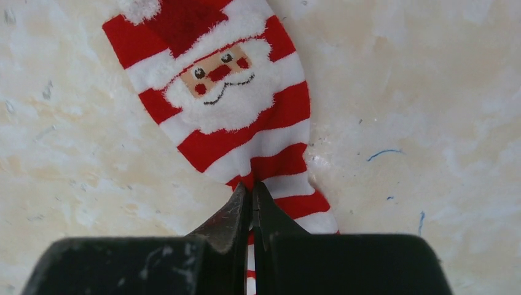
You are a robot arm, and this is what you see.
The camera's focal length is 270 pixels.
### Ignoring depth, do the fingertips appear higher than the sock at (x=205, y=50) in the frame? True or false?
False.

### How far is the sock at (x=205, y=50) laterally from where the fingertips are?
Something like 2.3 cm to the left.

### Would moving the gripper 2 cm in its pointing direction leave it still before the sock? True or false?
true

